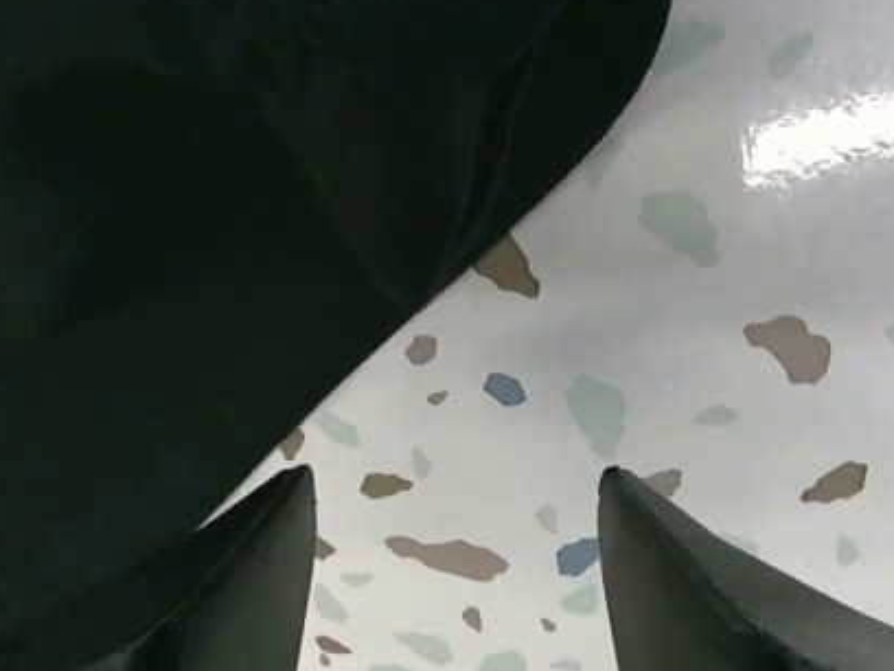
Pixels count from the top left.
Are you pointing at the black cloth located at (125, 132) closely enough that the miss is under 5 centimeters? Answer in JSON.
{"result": false}
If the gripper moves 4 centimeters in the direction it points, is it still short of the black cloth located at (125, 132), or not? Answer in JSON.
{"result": true}
